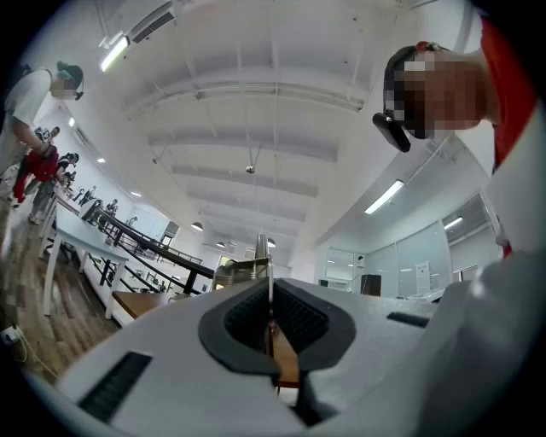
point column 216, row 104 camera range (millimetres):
1947
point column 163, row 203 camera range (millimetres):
4345
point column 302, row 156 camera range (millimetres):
2708
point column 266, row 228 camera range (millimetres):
6533
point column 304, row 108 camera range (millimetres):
1839
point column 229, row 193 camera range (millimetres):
4914
